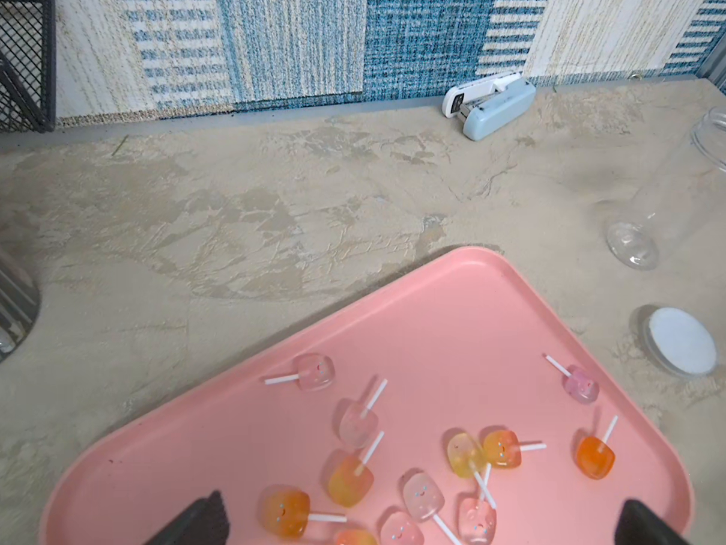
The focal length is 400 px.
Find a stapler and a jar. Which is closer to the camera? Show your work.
Stapler: pixel (494, 99), depth ≈ 40.4 cm
Jar: pixel (714, 164), depth ≈ 28.1 cm
Depths: 28.1 < 40.4
Answer: jar
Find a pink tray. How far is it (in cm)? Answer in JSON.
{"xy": [458, 329], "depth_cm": 28.6}
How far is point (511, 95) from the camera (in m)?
0.414
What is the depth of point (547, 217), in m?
0.371
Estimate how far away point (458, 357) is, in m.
0.274
